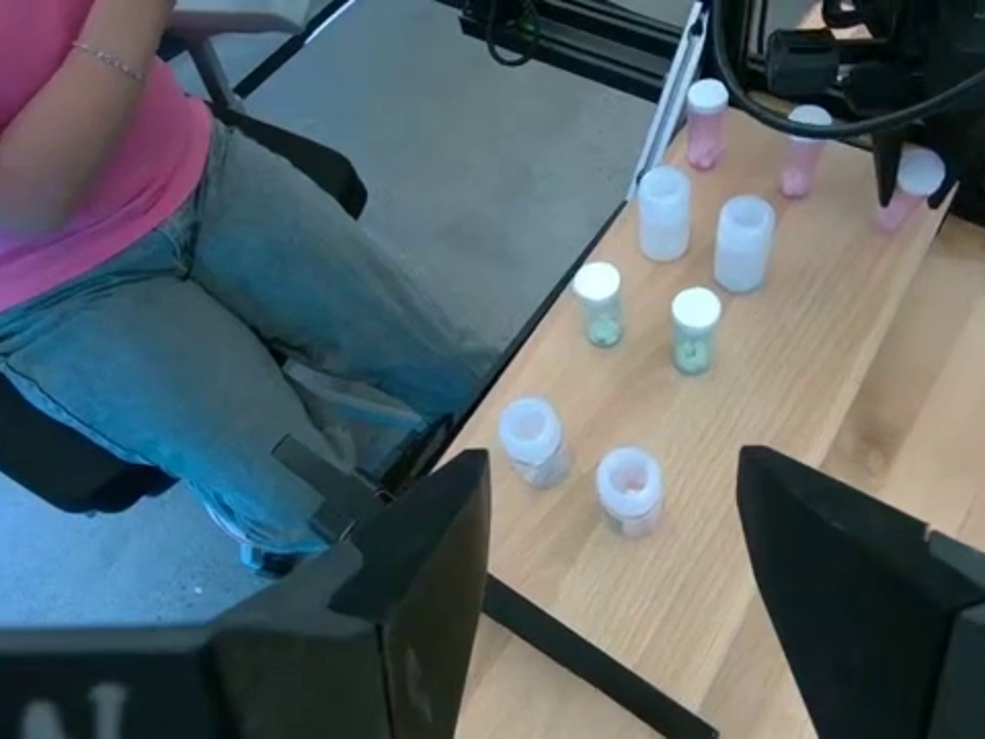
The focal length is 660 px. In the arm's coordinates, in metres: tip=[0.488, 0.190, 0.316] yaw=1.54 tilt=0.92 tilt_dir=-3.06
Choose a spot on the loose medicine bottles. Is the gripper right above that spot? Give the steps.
Loose medicine bottles: at (663, 218)
Spot straight below the gripper: (662, 673)
Gap right in the picture ≈ 0.019 m
Gap up in the picture ≈ 0.264 m
Picture right, in the arm's axes = (cos(yaw), sin(yaw)) = (cos(1.54), sin(1.54)) = (0.031, 1.000)
Picture up, in the arm's axes = (-sin(yaw), cos(yaw)) = (-1.000, 0.031)
Move = gap right * picture right + gap up * picture up = 0.019 * (0.031, 1.000) + 0.264 * (-1.000, 0.031) = (-0.263, 0.027) m
Goal = tip + move = (0.488, 0.190) + (-0.263, 0.027) = (0.225, 0.217) m
Length of the move = sqrt((-0.263)^2 + 0.027^2) = 0.264 m
Lined up (within 0.02 m)? 0.264 >= 0.02, so no
